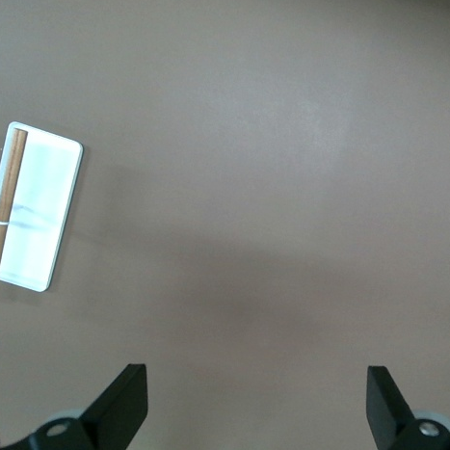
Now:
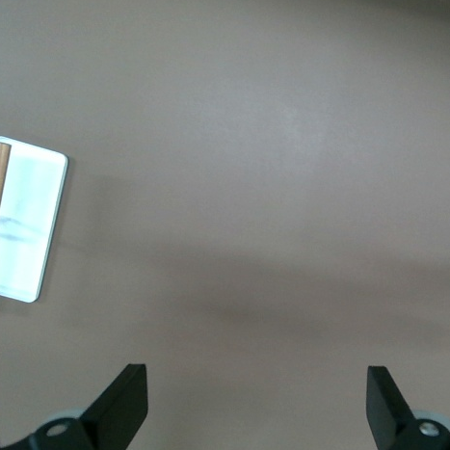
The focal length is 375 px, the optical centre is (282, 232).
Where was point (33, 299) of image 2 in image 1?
[43, 288]
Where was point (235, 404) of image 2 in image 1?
[244, 401]
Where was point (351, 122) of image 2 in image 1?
[373, 120]
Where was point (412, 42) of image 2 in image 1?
[440, 40]
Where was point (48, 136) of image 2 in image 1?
[64, 123]
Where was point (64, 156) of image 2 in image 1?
[79, 144]
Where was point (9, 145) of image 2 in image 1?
[25, 132]
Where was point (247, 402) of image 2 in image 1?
[255, 399]
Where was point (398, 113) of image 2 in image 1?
[422, 112]
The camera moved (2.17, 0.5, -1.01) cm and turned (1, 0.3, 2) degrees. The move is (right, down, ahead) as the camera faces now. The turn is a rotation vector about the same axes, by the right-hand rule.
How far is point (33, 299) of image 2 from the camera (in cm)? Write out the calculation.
In image 1: (43, 288)
Lens distortion: small
Corrected for the turn = (43, 288) rotated by (-1, -0.3, -2) degrees = (42, 303)
Parallax in x = 42 - 33 = 9 px, too small to triangulate
Depth ≈ 57.6 cm
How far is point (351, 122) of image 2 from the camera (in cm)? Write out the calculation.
In image 1: (373, 120)
Lens distortion: small
Corrected for the turn = (373, 120) rotated by (-1, -0.3, -2) degrees = (367, 124)
Parallax in x = 367 - 351 = 16 px
Pixels from centre = 367 - 282 = 85 px
Depth = (focal length × move right - pixels from centre × move ahead) / parallax = (375 × 2.17 - 85 × (-1.01)) / 16 = (813.75 - (-85.85)) / 16 = 899.6 / 16 = 56.2 cm
